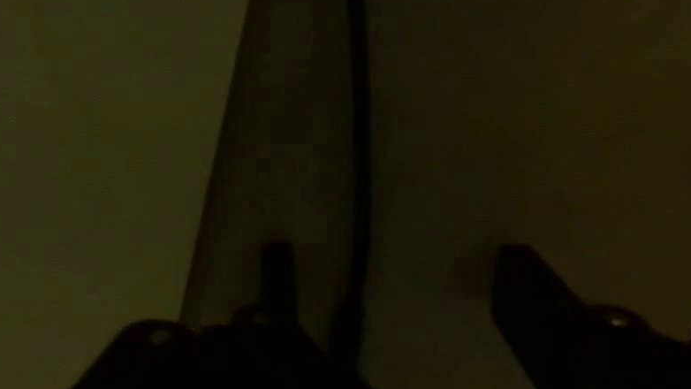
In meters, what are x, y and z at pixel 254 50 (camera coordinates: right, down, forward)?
(-0.022, -0.034, 0.155)

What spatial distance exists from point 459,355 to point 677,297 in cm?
6.4

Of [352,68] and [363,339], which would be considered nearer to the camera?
[352,68]

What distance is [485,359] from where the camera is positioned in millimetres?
194

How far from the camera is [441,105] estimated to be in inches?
6.56

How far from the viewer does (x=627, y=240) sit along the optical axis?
186 millimetres

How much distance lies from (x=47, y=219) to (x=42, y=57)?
4.0 centimetres

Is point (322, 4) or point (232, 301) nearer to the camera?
point (322, 4)

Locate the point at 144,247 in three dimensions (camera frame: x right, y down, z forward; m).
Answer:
(-0.051, 0.014, 0.162)

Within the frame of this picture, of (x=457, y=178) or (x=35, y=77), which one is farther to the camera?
(x=457, y=178)

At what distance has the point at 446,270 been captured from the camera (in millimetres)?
182

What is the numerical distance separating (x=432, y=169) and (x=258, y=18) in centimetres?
5.9

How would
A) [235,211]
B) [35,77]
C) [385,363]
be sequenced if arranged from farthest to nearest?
[385,363] → [235,211] → [35,77]

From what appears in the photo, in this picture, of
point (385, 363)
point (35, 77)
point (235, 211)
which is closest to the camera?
point (35, 77)

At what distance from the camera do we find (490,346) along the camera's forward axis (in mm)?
192

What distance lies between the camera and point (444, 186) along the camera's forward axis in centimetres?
17.4

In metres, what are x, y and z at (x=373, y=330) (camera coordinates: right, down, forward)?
(0.008, 0.039, 0.185)

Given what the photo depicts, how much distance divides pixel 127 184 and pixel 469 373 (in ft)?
0.370

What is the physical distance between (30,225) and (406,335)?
106 millimetres

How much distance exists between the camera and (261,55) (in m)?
0.156

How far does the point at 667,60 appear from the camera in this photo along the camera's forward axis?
0.171 metres

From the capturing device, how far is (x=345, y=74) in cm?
16.0

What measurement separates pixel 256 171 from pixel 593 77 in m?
0.088
